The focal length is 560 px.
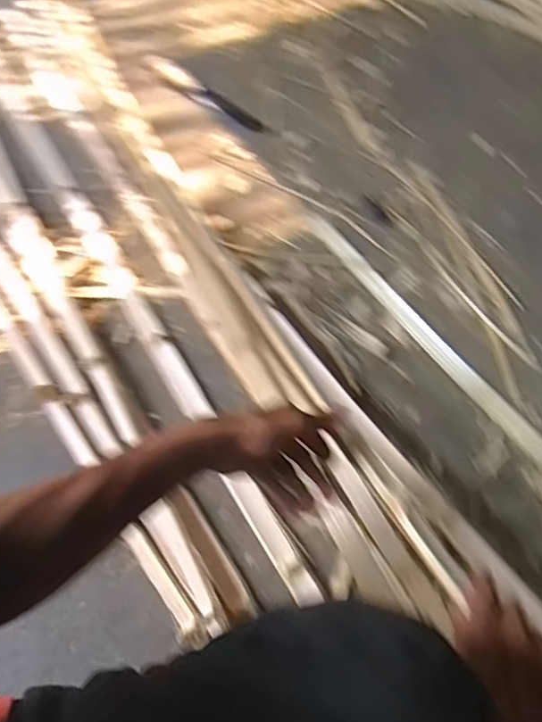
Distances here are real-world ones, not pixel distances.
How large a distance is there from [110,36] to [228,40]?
0.245 m

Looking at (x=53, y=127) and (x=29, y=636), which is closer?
(x=29, y=636)

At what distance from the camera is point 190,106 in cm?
104.2

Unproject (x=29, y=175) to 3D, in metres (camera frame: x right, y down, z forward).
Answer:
(-0.443, -0.340, 1.042)

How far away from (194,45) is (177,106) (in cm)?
20.6

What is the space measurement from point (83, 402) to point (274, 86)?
71.1 cm

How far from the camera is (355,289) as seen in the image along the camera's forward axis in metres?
0.811

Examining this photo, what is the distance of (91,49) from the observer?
108.3cm

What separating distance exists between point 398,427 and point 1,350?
0.566m

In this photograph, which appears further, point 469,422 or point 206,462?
point 469,422

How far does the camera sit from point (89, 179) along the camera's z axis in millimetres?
976

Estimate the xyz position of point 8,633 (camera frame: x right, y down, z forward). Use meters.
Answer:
(-0.279, 0.289, 0.596)

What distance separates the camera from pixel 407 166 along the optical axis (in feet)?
3.039

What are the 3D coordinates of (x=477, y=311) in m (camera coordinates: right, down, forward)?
(0.285, -0.069, 0.776)

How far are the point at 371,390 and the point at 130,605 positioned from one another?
378 mm

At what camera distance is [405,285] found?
80.7cm

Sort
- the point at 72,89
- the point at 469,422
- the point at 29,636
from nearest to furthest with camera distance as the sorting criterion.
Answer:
the point at 29,636 → the point at 469,422 → the point at 72,89

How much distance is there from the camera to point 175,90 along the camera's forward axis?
107.1 centimetres

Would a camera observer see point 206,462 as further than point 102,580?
No

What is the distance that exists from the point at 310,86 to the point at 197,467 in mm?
892

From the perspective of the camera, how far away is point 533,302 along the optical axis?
778 mm

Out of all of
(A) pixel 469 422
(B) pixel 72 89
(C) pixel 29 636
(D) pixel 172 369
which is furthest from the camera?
(B) pixel 72 89

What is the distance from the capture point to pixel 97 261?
90.1 centimetres
